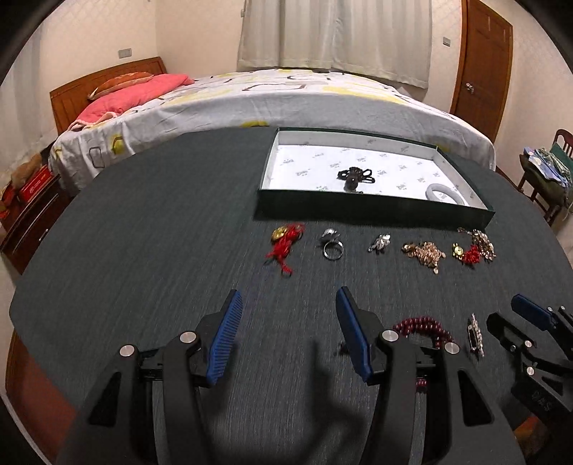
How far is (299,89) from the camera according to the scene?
1.794 ft

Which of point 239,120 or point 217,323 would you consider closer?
point 217,323

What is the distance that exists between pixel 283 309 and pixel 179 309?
3.52 inches

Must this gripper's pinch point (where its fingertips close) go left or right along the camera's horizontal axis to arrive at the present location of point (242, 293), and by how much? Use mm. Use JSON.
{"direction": "left", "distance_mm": 39}

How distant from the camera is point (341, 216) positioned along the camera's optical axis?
23.6 cm

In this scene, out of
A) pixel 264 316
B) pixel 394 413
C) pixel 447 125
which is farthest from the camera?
pixel 447 125

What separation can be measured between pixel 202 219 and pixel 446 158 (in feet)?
1.410

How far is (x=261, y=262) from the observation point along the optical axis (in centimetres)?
20.0

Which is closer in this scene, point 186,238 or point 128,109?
point 186,238

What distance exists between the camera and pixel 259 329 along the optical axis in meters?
0.155

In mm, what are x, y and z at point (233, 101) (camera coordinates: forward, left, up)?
(525, 159, 396)

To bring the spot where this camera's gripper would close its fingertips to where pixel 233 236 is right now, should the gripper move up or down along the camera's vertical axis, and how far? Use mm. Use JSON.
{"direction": "up", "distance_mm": 38}

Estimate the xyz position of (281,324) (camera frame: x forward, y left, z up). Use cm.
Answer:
(15.8, 0.6, -6.5)

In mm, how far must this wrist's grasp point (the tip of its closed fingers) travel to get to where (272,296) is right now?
48

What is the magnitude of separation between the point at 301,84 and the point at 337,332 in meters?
0.826

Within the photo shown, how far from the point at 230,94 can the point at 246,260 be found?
0.590 meters

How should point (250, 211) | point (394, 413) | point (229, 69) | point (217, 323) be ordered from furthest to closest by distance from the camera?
1. point (229, 69)
2. point (250, 211)
3. point (217, 323)
4. point (394, 413)

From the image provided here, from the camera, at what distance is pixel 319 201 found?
0.728 feet

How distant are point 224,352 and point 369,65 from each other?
2.029 m

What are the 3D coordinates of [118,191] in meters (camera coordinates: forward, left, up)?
(0.304, 0.311, 0.087)

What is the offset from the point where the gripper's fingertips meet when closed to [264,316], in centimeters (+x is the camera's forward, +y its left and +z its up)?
(3.2, 1.9, -2.5)

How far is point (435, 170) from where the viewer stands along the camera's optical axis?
13.23 inches

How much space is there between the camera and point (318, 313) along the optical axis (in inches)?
6.46

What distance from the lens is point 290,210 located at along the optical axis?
23.4cm

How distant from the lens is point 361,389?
0.120m

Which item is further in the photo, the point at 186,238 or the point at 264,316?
the point at 186,238

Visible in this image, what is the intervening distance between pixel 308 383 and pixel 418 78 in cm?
222.2
